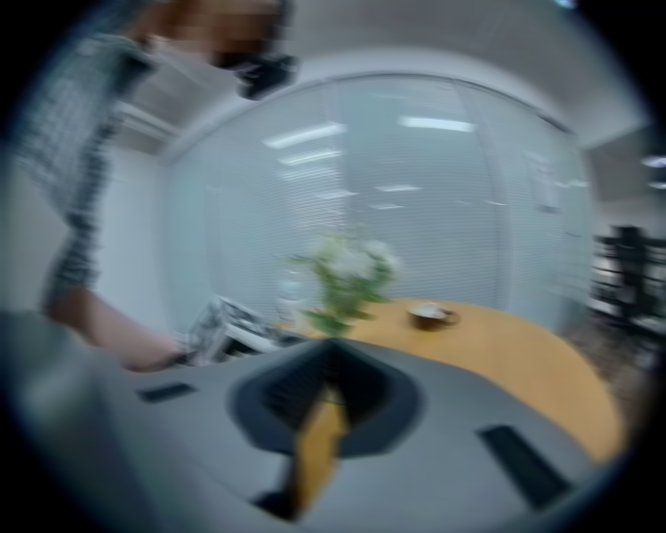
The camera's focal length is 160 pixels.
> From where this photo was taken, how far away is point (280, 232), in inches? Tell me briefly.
Somewhere near 38.6 inches.
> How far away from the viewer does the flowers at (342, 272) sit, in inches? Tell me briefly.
9.1 inches from the camera.
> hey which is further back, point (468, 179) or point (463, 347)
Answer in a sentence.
I think point (468, 179).
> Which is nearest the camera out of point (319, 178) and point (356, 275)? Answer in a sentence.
That would be point (356, 275).
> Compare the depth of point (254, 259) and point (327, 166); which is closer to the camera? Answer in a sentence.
Point (327, 166) is in front.
